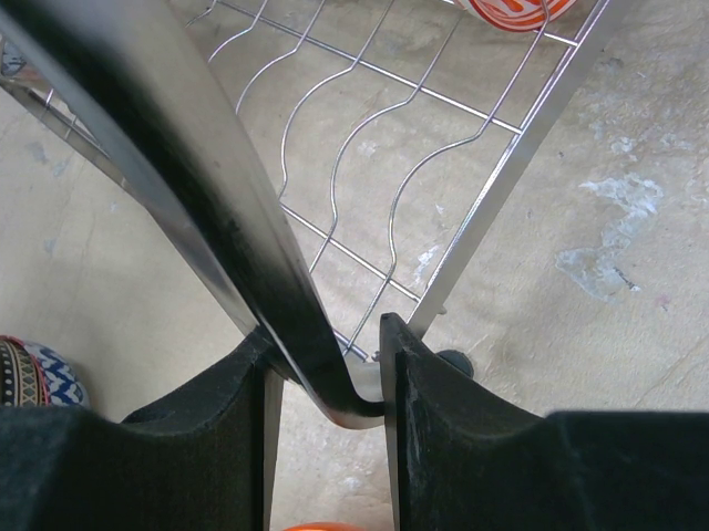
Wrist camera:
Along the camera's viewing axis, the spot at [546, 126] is 242mm out.
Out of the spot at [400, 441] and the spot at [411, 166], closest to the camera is the spot at [400, 441].
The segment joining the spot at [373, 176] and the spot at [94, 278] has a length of 245mm.
